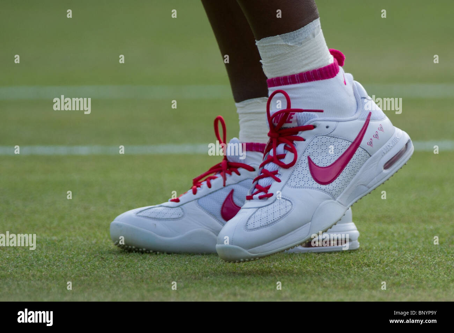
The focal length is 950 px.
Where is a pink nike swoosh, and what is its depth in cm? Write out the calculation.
Position in the image: (339, 163)
Opposite edges: (316, 181), (371, 113)
Apparent size = √((371 - 316)² + (181 - 113)²) = 87 px
Actual size ≈ 11.2 cm
Distance from the camera = focal length · actual size / apparent size = 950 · 11.2 / 87 = 122.3 cm
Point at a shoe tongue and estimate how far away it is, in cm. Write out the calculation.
Position in the image: (293, 119)
Opposite edges: (272, 119), (317, 116)
Apparent size = √((317 - 272)² + (119 - 116)²) = 45 px
Actual size ≈ 5.9 cm
Distance from the camera = focal length · actual size / apparent size = 950 · 5.9 / 45 = 124.6 cm
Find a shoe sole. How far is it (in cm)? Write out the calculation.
Position in the image: (338, 206)
Opposite edges: (228, 262), (412, 146)
Apparent size = √((412 - 228)² + (262 - 146)²) = 218 px
Actual size ≈ 28.3 cm
Distance from the camera = focal length · actual size / apparent size = 950 · 28.3 / 218 = 123.3 cm
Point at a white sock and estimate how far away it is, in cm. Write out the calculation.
Position in the image: (308, 73)
Opposite edges: (266, 37), (352, 114)
Apparent size = √((352 - 266)² + (114 - 37)²) = 115 px
Actual size ≈ 14.9 cm
Distance from the camera = focal length · actual size / apparent size = 950 · 14.9 / 115 = 123.1 cm
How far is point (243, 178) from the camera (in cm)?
135.5
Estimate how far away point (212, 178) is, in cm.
137.5
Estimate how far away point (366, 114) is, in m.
1.242
